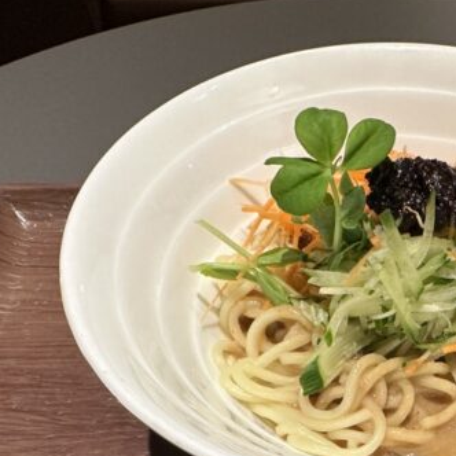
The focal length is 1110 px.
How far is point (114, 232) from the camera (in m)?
0.287
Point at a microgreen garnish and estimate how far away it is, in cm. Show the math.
Pixel: (330, 173)
Edges: (330, 253), (341, 111)
Span in pixels = √((341 − 330)² + (253 − 111)²) = 142 px
Real span ≈ 3.8 cm
Depth = focal length × real span / span in pixels = 1110 × 3.8 / 142 = 29.7 cm
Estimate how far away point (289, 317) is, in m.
0.312
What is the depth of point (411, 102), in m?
0.336
